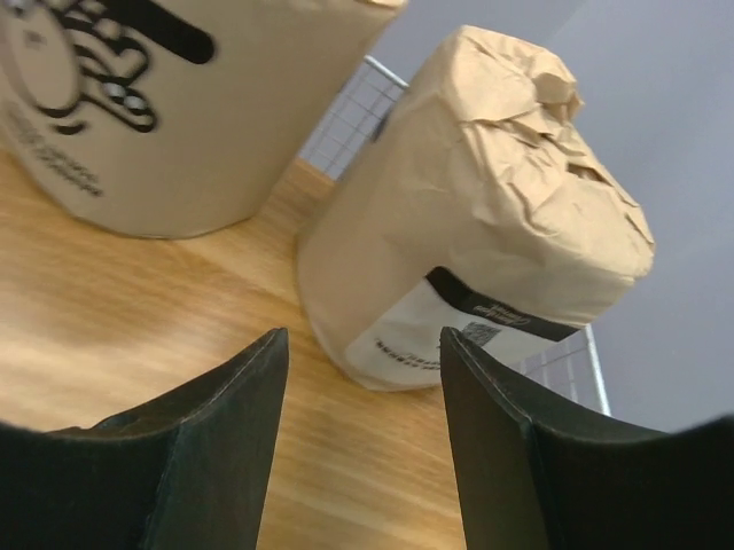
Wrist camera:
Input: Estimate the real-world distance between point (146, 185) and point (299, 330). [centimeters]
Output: It's about 8.2 centimetres.
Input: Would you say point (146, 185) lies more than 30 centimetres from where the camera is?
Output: Nope
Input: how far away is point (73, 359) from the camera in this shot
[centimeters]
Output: That's 13.7 centimetres.
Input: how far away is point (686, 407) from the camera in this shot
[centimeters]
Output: Its depth is about 29.7 centimetres.
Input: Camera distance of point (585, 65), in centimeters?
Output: Its depth is about 37.5 centimetres.
